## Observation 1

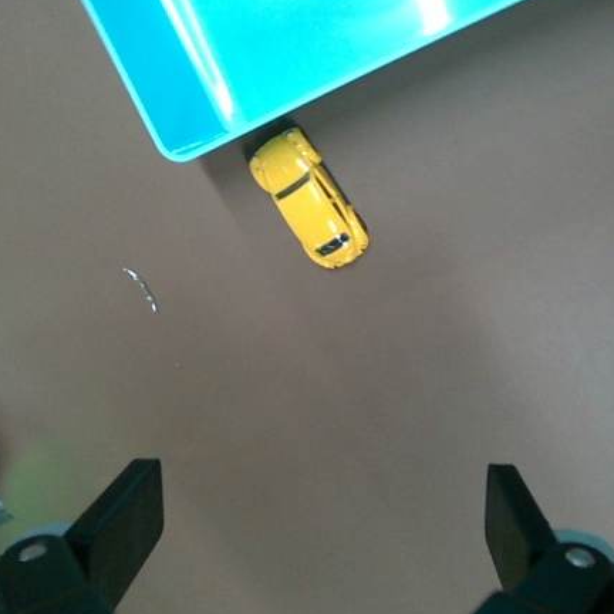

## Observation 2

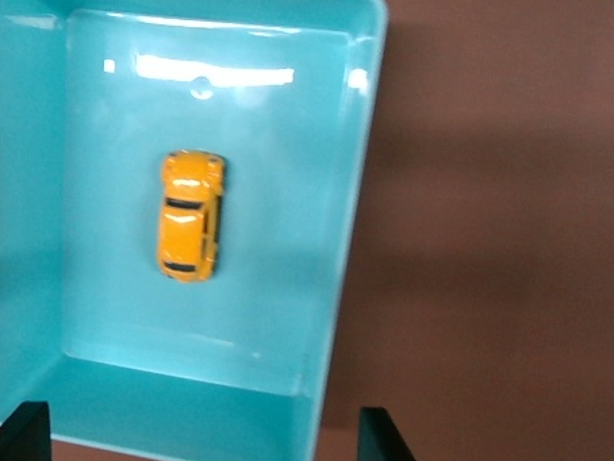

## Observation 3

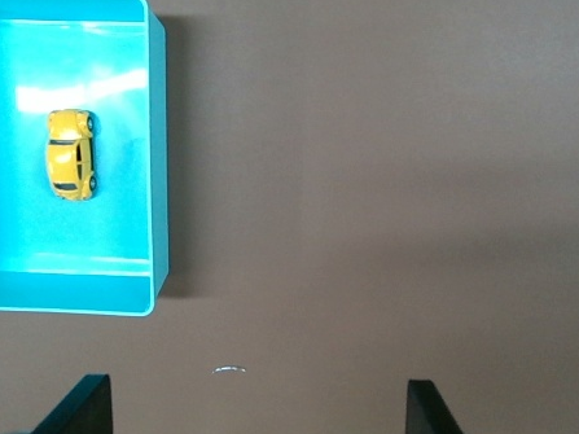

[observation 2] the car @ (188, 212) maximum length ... 104 millimeters.
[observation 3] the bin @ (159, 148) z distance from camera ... 553 millimeters.
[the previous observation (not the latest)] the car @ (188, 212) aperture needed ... 46 millimeters.
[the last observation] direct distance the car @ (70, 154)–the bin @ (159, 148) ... 102 millimeters.
